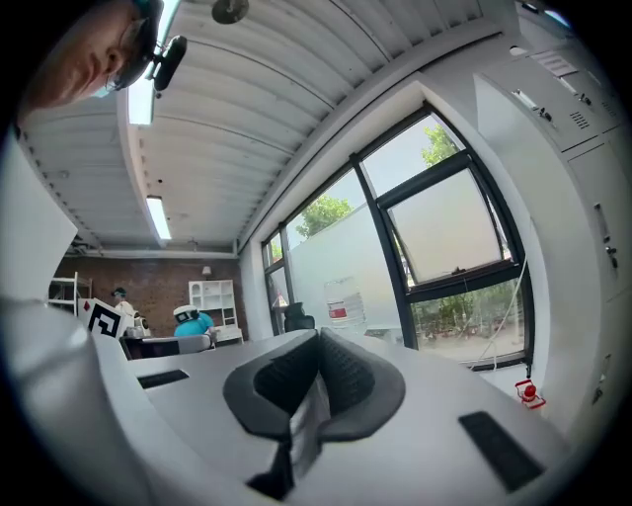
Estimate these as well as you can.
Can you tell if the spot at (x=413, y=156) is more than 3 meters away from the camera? nope
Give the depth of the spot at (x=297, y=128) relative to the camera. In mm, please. 1466 millimeters
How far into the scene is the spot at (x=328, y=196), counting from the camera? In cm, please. 202.3 centimeters
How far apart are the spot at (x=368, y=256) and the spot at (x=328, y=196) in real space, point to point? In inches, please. 41.0 inches
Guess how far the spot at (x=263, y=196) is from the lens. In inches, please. 99.3 inches
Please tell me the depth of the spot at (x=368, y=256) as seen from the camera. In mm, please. 1564 millimeters
